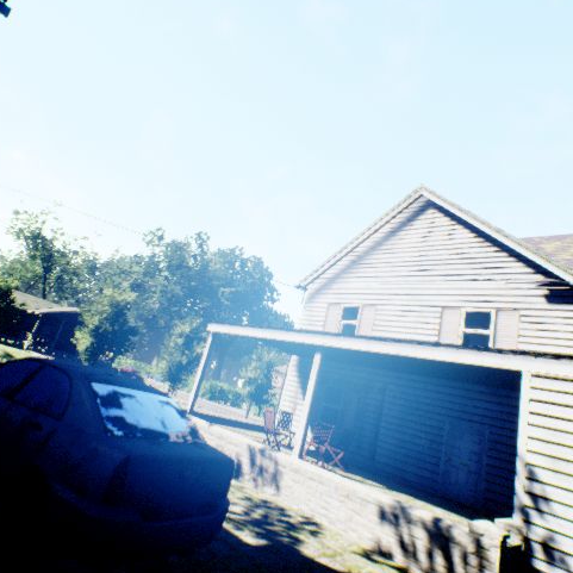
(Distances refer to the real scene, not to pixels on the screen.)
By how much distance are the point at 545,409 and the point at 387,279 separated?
9.33 m

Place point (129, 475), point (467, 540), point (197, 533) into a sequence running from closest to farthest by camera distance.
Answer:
1. point (129, 475)
2. point (197, 533)
3. point (467, 540)

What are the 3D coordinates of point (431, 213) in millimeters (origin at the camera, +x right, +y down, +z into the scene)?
(5973, -3032, 15983)

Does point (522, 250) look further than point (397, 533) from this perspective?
Yes

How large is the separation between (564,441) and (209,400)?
194 ft

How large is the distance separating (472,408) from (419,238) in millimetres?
6745

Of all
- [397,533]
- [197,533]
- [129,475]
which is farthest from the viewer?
[397,533]

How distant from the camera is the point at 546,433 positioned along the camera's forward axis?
7.02 metres

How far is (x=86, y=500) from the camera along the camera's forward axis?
3.06m

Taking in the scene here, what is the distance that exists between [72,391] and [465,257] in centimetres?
1386

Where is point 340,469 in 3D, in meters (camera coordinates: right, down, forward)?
(1.53, 5.30, 11.34)

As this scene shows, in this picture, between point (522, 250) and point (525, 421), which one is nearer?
point (525, 421)

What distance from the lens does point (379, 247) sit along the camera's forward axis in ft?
55.8

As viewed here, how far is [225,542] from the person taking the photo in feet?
16.5

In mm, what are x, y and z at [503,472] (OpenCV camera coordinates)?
(6139, 5264, 11362)

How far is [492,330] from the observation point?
508 inches

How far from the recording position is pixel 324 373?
16.3 metres

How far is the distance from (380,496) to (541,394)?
3.46 m

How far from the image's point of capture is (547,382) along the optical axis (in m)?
7.27

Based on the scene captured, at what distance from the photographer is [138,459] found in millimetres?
3255

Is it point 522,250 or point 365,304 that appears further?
point 365,304

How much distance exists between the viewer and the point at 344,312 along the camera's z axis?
2069 cm

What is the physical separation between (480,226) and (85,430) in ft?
46.6
